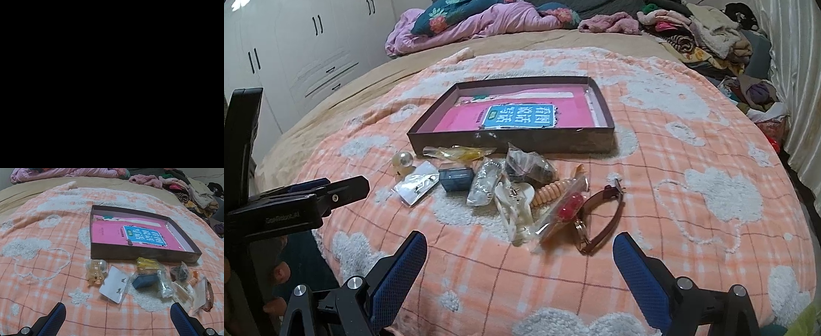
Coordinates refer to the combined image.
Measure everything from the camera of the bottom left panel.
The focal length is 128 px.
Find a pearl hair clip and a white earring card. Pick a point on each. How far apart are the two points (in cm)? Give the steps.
Pearl hair clip: at (96, 270), depth ≈ 21.0 cm
White earring card: at (115, 286), depth ≈ 21.8 cm
Difference in the image plane ≈ 4.3 cm
Depth difference = 21.8 − 21.0 = 0.8 cm
Straight-line distance = √(difference in the image plane² + depth difference²) = √(4.3² + 0.8²) = 4.4 cm
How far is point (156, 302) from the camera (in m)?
0.224
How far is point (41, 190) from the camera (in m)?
0.638
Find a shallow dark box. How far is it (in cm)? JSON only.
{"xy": [137, 255], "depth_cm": 27.1}
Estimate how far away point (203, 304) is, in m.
0.201
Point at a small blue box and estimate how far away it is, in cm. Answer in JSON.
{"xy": [145, 280], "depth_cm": 22.2}
